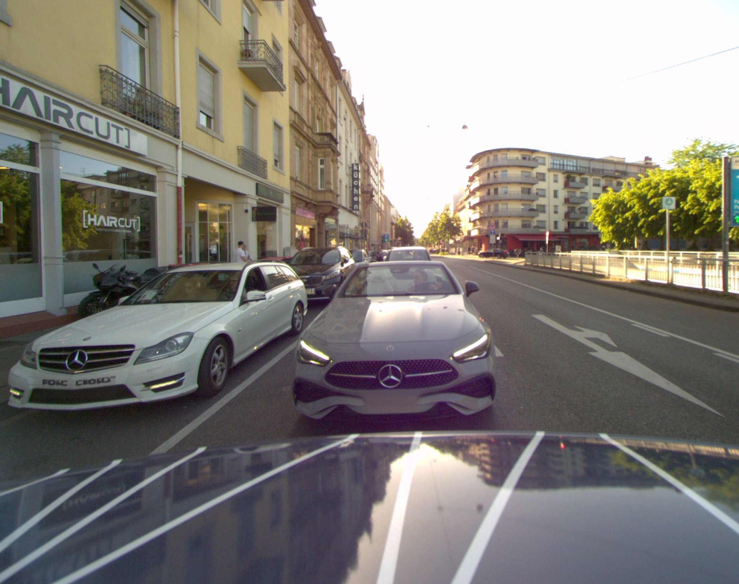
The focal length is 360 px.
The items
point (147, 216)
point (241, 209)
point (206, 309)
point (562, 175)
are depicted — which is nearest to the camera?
point (206, 309)

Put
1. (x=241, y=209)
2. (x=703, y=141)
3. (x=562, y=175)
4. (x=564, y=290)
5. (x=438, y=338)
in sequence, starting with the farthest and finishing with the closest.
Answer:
(x=562, y=175), (x=703, y=141), (x=241, y=209), (x=564, y=290), (x=438, y=338)

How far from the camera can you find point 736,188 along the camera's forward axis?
8601 mm

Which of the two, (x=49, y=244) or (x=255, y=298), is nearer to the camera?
(x=255, y=298)

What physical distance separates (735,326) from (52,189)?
45.4 ft

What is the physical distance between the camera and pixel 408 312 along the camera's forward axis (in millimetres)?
3982

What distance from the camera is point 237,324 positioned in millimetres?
4954

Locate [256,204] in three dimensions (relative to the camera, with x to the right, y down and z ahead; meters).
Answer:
(-4.58, -3.67, 15.45)

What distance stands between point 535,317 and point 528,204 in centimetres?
5728

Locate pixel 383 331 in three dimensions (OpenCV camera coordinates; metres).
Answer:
(0.15, 0.36, 3.42)

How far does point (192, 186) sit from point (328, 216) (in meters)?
12.8

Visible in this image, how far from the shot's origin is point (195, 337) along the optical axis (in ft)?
13.9

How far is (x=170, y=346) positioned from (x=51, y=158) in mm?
5900

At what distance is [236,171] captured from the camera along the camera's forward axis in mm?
13563

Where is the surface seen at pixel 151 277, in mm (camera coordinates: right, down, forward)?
(-4943, -385, 9144)

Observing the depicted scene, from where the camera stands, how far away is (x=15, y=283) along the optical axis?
283 inches

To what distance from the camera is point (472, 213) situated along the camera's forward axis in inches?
2956

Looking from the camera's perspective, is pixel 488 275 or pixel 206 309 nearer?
pixel 206 309

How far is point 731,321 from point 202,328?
1047 centimetres

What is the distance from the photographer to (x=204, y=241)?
54.3 ft

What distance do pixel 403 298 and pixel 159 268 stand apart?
7520 millimetres

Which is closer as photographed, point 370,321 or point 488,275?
point 370,321

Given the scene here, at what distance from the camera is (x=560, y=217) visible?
2360 inches
